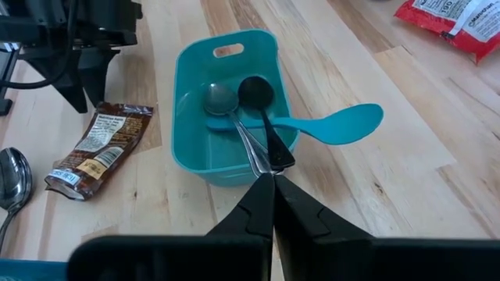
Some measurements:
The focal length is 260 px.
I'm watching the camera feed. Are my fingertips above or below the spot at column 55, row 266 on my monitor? above
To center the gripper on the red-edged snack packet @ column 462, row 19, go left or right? right
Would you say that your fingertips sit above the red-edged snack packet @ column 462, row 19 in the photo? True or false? false
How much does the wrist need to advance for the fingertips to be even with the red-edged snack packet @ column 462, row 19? 20.1 cm
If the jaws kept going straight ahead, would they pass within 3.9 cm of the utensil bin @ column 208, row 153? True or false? false
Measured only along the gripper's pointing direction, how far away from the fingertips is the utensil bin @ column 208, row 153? 14.9 cm
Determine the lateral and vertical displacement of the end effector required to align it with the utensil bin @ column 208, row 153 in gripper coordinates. left: 5.4 cm, down: 4.8 cm
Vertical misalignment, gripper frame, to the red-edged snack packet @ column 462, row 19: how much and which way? up: 8.3 cm
